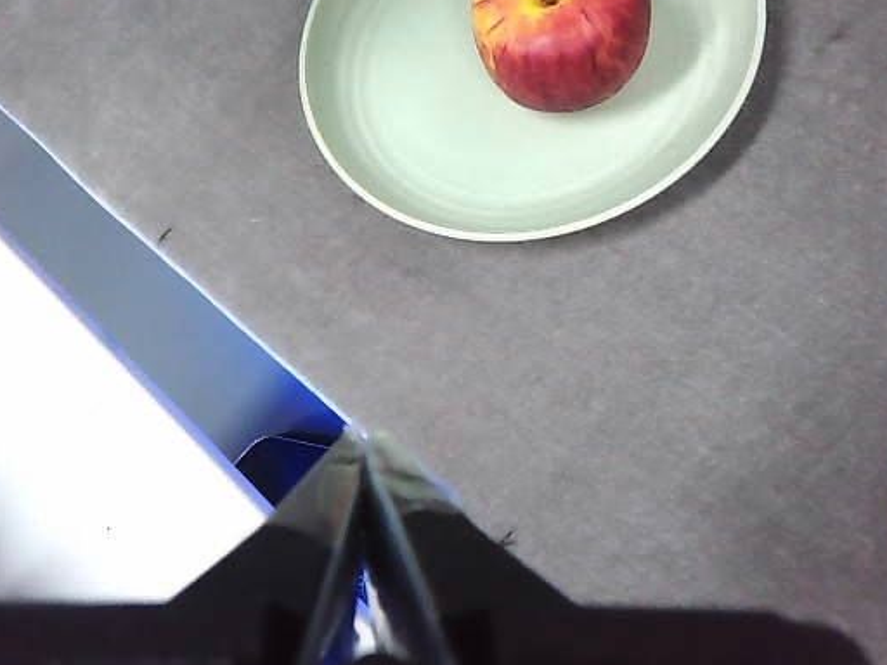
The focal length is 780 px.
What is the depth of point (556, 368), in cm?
31.7
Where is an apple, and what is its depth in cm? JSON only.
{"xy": [560, 11], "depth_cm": 28.9}
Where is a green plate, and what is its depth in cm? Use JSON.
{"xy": [404, 97], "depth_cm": 37.1}
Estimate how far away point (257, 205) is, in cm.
38.0
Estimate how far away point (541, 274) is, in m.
0.331
